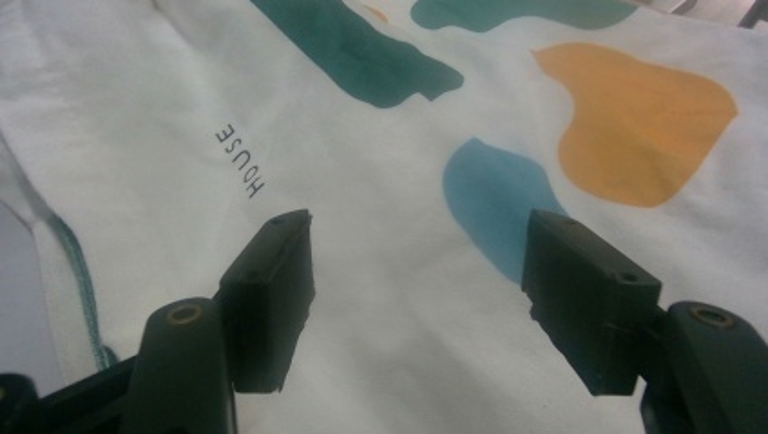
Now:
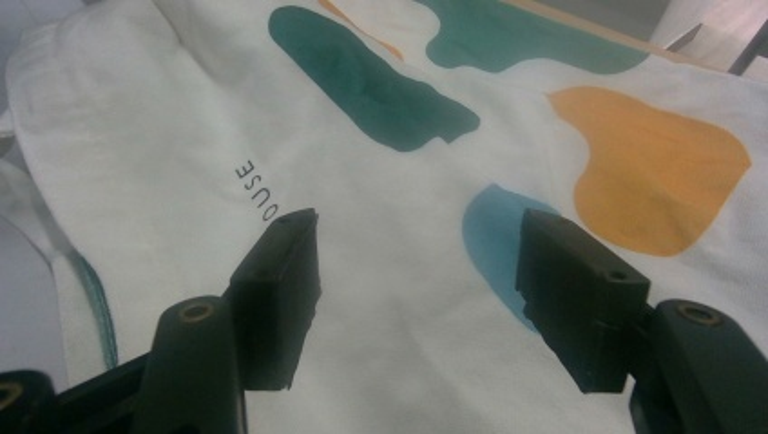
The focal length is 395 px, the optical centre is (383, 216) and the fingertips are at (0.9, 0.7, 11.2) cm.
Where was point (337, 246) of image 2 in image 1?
[317, 203]
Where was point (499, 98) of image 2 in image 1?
[483, 56]
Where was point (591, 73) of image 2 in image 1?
[579, 29]
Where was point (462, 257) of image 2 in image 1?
[442, 210]
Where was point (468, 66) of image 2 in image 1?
[453, 26]
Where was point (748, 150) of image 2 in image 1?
[736, 100]
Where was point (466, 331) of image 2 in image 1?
[446, 283]
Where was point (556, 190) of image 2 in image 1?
[540, 145]
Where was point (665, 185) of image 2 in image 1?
[650, 137]
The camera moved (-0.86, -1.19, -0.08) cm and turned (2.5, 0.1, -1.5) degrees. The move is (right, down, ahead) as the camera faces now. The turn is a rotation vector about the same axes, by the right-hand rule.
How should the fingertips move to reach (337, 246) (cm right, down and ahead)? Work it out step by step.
Match in image 1: (317, 203)
Lens distortion: small
Corrected for the turn = (317, 203) rotated by (-2.5, -0.1, 1.5) degrees = (316, 219)
Disparity in y = 219 - 246 = -27 px
Pixels from centre = 219 - 216 = 3 px
Depth = (focal length * move down - pixels from centre * move ahead) / disparity = (395 * (-1.19) - 3 * (-0.08)) / (-27) = (-470.05 - (-0.24)) / (-27) = -469.81 / (-27) = 17.4 cm
Right of the camera = (x - centre x) * depth / focal length = (337 - 383) * 17.4 / 395 = -2.0 cm
Down from the camera = (y - centre y) * depth / focal length = (246 - 216) * 17.4 / 395 = 1.3 cm
Offset = (right, down, depth) - fingertips = (-2.0, 1.3, 17.4) - (0.9, 0.7, 11.2) = (-2.9, 0.6, 6.2) cm
Between the fingers? no
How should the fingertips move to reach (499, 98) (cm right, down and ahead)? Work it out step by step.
Match in image 1: (483, 56)
Lens distortion: small
Corrected for the turn = (483, 56) rotated by (-2.5, -0.1, 1.5) degrees = (485, 78)
Disparity in y = 78 - 98 = -20 px
Pixels from centre = 78 - 216 = -138 px
Depth = (focal length * move down - pixels from centre * move ahead) / disparity = (395 * (-1.19) - (-138) * (-0.08)) / (-20) = (-470.05 - 11.04) / (-20) = -481.09 / (-20) = 24.1 cm
Right of the camera = (x - centre x) * depth / focal length = (499 - 383) * 24.1 / 395 = 7.1 cm
Down from the camera = (y - centre y) * depth / focal length = (98 - 216) * 24.1 / 395 = -7.2 cm
Offset = (right, down, depth) - fingertips = (7.1, -7.2, 24.1) - (0.9, 0.7, 11.2) = (6.2, -7.9, 12.9) cm
Between the fingers? no
